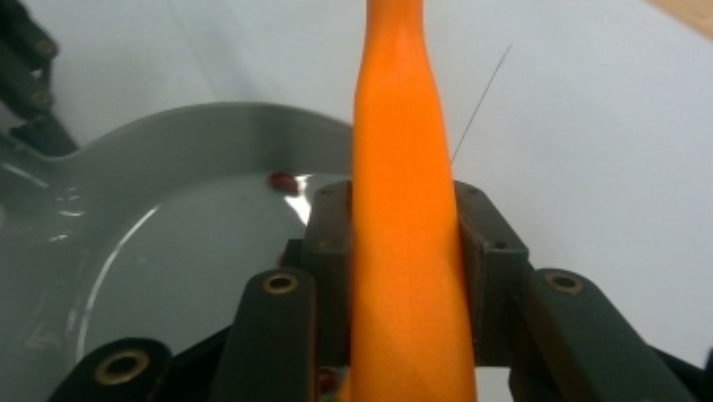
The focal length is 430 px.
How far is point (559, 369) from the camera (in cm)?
5.7
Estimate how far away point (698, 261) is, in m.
0.189
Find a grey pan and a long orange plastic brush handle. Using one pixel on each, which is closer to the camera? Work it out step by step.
Grey pan: pixel (145, 220), depth ≈ 19.9 cm
Long orange plastic brush handle: pixel (414, 391), depth ≈ 7.1 cm
Compare the depths: 7.1 < 19.9
Closer to the camera: long orange plastic brush handle
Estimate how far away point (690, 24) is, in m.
0.316
